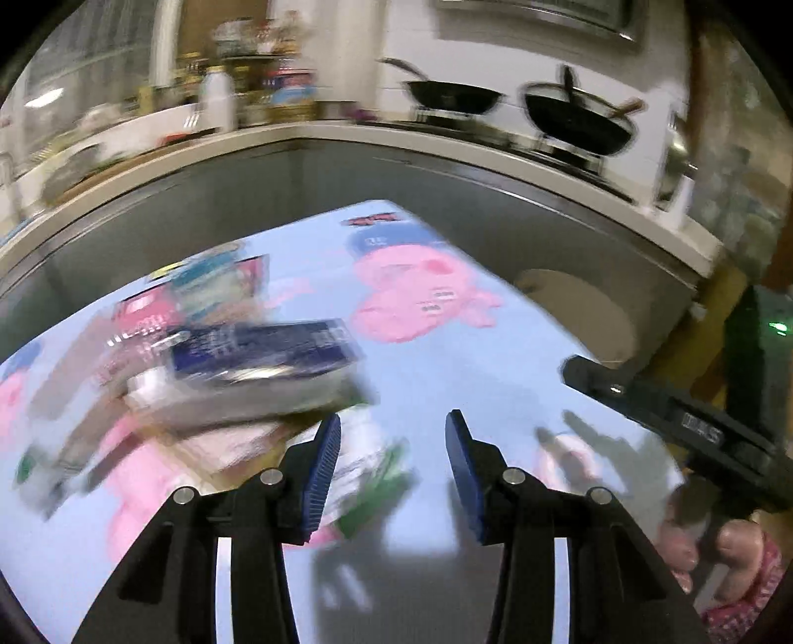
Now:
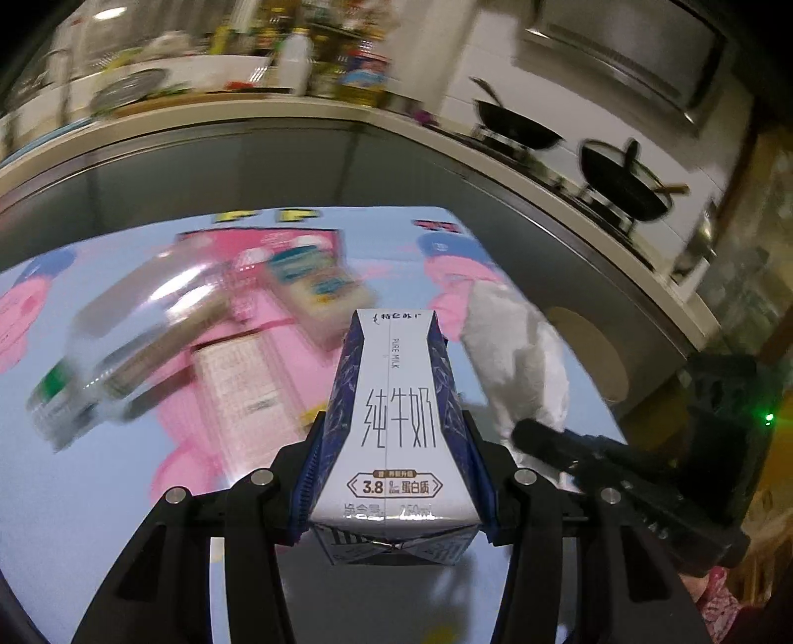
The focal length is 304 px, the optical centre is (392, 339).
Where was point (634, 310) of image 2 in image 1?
[625, 253]
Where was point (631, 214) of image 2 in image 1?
[596, 151]
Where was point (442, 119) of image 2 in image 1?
[380, 112]
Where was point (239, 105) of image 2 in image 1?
[172, 157]
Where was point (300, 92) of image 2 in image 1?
[230, 128]
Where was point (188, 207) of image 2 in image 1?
[148, 269]
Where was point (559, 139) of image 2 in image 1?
[499, 96]
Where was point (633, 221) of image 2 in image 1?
[600, 158]
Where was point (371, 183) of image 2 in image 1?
[323, 195]
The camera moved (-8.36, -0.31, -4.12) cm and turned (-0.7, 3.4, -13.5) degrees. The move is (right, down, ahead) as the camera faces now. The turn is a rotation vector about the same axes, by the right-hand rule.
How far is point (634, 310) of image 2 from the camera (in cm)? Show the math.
Same point in image 1: (625, 253)
Lens distortion: too large to triangulate
Estimated depth ≈ 54.8 cm
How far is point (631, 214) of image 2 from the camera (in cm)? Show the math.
Same point in image 1: (596, 151)
Lens distortion: too large to triangulate
Estimated depth ≈ 59.8 cm
